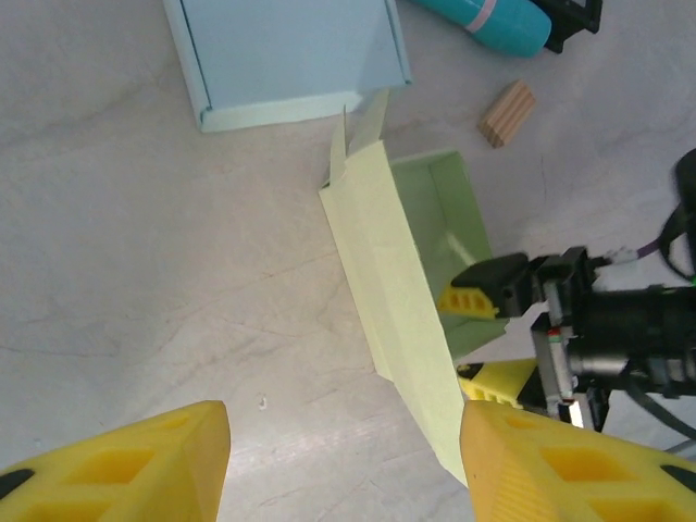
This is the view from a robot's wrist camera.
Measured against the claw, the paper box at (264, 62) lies left.
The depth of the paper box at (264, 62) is 0.27 m.
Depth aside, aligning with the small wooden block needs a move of 0.14 m to the right and 0.02 m up.
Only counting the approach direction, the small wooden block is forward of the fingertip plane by 0.32 m.
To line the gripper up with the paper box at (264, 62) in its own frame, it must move 0.07 m up.
